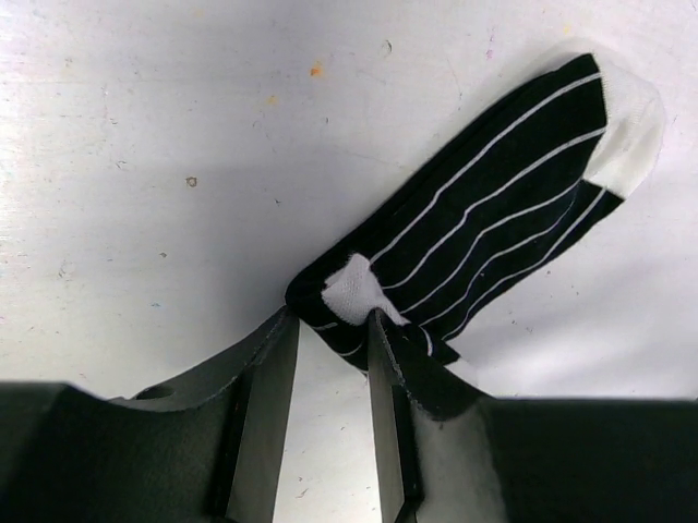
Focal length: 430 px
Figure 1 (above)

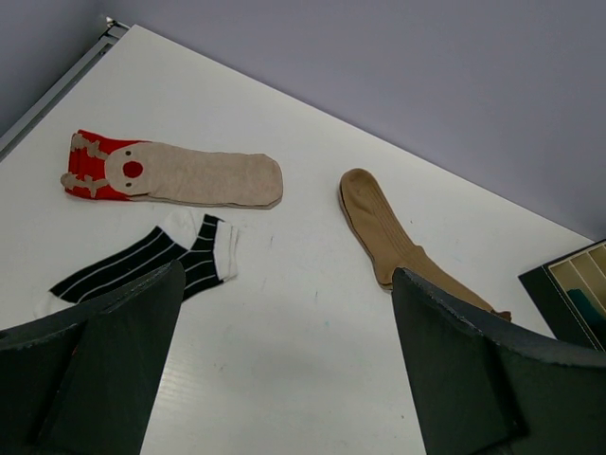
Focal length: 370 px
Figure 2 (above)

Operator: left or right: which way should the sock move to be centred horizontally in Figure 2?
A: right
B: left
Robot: A
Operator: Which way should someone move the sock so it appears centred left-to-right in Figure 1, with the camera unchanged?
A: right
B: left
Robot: B
